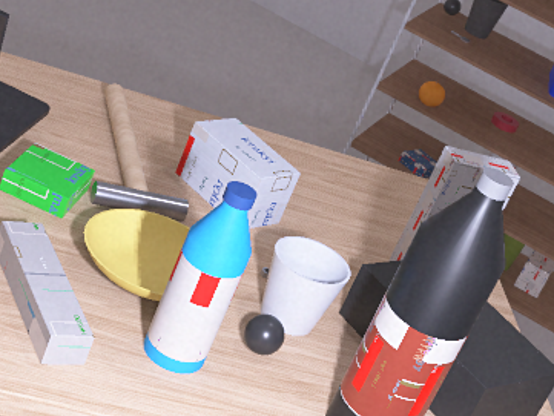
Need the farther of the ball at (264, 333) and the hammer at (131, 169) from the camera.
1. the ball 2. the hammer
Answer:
2
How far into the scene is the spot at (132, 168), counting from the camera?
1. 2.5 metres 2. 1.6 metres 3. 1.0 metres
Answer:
2
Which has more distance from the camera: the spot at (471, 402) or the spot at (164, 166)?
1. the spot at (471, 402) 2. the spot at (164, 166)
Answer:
2
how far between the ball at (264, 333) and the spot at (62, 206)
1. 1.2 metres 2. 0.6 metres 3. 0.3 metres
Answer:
3
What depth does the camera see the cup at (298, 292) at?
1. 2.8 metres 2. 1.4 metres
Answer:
2
